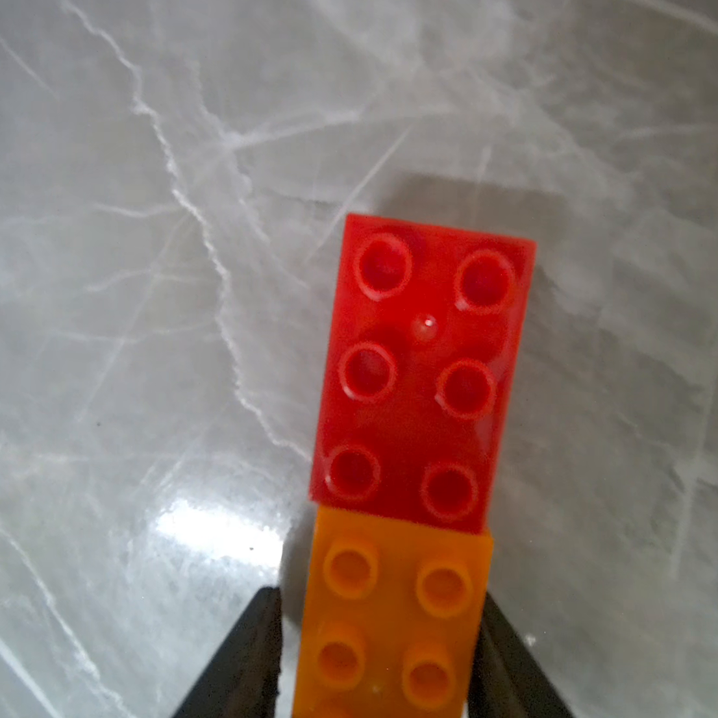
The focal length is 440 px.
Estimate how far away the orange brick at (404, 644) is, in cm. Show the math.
Actual size ≈ 3.1 cm
Edge pixels: (302, 629), (472, 655)
Size in pixels = √((472 - 302)² + (655 - 629)²) = 172 px
Distance = focal length · actual size / size in pixels = 440 · 3.1 / 172 = 7.9 cm
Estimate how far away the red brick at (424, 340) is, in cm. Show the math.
Actual size ≈ 4.6 cm
Edge pixels: (398, 518), (442, 227)
Size in pixels = √((442 - 398)² + (518 - 227)²) = 294 px
Distance = focal length · actual size / size in pixels = 440 · 4.6 / 294 = 6.9 cm
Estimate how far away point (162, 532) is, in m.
0.10
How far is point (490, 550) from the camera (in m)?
0.08
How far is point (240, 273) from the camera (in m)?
0.10
